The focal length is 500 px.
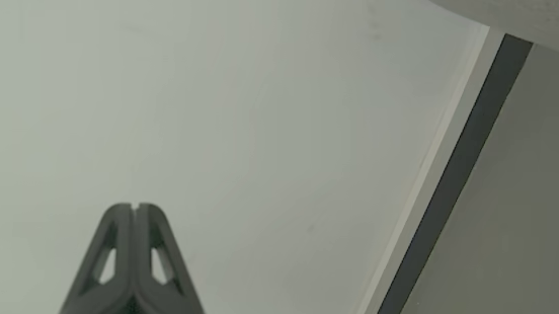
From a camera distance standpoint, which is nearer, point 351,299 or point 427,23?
point 427,23

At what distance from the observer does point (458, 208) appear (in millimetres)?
790

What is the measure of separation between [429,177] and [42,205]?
53.0cm

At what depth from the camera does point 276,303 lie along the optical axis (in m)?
0.794

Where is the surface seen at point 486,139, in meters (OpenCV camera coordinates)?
(0.266, -0.022, 0.755)

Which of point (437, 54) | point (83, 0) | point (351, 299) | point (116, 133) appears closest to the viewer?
point (83, 0)

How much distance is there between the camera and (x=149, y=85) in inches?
22.81

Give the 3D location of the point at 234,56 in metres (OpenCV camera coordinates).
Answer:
(-0.055, -0.119, 0.596)

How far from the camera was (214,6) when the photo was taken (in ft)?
1.852

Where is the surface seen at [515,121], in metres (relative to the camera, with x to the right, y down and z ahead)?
(0.286, -0.043, 0.718)

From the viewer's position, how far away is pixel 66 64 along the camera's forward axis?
0.538 metres

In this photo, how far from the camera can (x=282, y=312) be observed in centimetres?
80.6

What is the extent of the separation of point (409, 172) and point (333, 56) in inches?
8.37

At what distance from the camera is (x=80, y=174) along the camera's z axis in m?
0.603

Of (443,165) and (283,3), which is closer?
(283,3)

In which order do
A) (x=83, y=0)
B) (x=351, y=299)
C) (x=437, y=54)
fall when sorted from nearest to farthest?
(x=83, y=0)
(x=437, y=54)
(x=351, y=299)

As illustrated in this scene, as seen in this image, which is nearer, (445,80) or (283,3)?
(283,3)

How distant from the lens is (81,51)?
53.7 centimetres

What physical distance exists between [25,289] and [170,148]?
1.018 ft

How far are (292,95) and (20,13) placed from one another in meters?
0.334

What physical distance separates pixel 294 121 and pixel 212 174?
124 mm

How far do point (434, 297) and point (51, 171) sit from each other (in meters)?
0.590

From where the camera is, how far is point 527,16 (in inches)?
12.24
